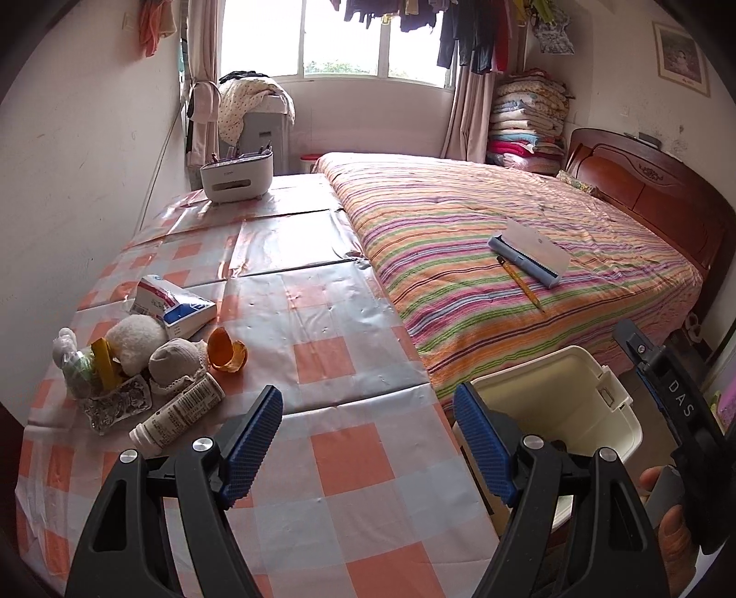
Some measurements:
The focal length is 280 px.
Query: How far does the camera sit from the white bottle near (177, 416)? Roughly is fine. Use a full sentence.
Result: The white bottle near (177, 416) is at a depth of 19 centimeters.
Query: Which one is deeper in the image, the white caddy near (237, 177) or the orange-checked tablecloth near (349, 363)? Use a full sentence.
Result: Comparing the white caddy near (237, 177) and the orange-checked tablecloth near (349, 363), the more distant object is the white caddy.
Query: When you look at this photo, can you tell me which of the two, the pencil near (522, 283) or the small carton near (177, 305), is positioned farther away from the camera that took it? Use a full sentence.
Result: Out of the pencil near (522, 283) and the small carton near (177, 305), the one further from the camera is the pencil.
Query: Seen from the camera, which is farther off, the spot at pixel (270, 216) or the striped bed near (460, 239)? Use a full sentence.
Result: As for the spot at pixel (270, 216) and the striped bed near (460, 239), the farther away is the spot at pixel (270, 216).
Query: farther from camera: the spot at pixel (354, 122) or the blue case near (528, 255)? Use a full sentence.
Result: Comparing the spot at pixel (354, 122) with the blue case near (528, 255), the object at greater depth is the spot at pixel (354, 122).
Query: Compute the depth of the spot at pixel (321, 196) in camera coordinates. Roughly is fine. Use a full sentence.
Result: From where the picture was taken, the spot at pixel (321, 196) is about 70 centimeters away.
Query: Tell me the distance from the viewpoint to the spot at pixel (296, 380). Roughly is fine. Use a full sentence.
Result: The spot at pixel (296, 380) is at a depth of 27 centimeters.
Query: Guess how far the spot at pixel (155, 217) is from the lens. Roughly is fine. Use a full sentence.
Result: The distance between the camera and the spot at pixel (155, 217) comes out to 64 centimeters.
